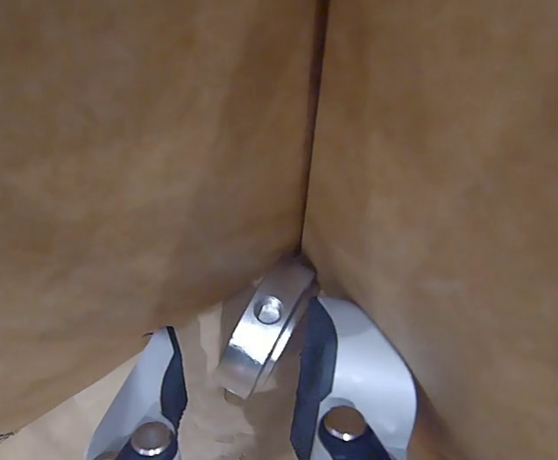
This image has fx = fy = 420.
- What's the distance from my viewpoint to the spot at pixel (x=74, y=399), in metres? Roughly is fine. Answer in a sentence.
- The range from the camera to the spot at pixel (x=74, y=399) is 0.17 m.
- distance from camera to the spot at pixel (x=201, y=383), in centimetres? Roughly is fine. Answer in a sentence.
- Measured from the camera, the spot at pixel (x=201, y=383) is 17 cm away.
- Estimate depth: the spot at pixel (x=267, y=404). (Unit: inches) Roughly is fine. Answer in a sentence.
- From the viewpoint of this photo, the spot at pixel (x=267, y=404) is 7 in away.
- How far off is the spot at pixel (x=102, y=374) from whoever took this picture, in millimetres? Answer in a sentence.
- The camera sees the spot at pixel (x=102, y=374) at a depth of 168 mm.
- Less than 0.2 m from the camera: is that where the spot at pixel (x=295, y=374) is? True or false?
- true
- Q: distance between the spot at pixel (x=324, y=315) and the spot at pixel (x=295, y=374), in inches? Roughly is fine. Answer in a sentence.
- A string stretched from the spot at pixel (x=324, y=315) to the spot at pixel (x=295, y=374) would measure 3 in.
